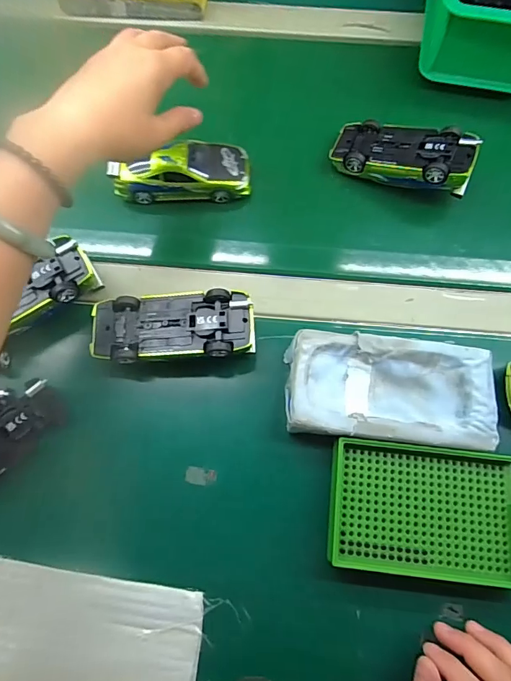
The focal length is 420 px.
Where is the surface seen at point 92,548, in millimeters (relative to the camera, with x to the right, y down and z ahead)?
(-132, 168, 343)

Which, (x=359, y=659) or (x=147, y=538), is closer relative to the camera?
(x=359, y=659)

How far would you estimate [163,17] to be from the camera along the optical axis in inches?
19.08

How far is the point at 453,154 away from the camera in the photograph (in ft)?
1.26

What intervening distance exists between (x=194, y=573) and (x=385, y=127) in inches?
17.32

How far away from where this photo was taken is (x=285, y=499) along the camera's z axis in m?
0.34

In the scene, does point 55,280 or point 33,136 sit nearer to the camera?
point 33,136

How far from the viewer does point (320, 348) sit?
344mm

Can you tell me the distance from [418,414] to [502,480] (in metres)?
0.08

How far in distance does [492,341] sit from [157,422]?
302 mm

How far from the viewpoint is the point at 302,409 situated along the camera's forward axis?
32.9 centimetres

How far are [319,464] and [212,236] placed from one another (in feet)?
1.03

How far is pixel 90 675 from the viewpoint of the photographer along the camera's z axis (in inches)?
11.64

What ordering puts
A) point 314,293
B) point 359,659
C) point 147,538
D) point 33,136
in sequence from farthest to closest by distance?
point 314,293 → point 147,538 → point 359,659 → point 33,136

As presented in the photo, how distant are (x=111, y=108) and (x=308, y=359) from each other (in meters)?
0.22

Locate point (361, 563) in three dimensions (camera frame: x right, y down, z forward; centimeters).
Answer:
(7.7, 16.2, 30.9)

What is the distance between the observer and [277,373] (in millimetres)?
370

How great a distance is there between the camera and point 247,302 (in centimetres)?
34.8

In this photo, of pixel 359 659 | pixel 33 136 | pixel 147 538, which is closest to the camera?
pixel 33 136

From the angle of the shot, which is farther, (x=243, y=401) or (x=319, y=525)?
(x=243, y=401)

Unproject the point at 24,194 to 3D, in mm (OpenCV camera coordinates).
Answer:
(-139, -88, 255)

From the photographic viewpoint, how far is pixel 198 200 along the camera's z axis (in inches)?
16.38

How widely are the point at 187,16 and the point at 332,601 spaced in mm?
608
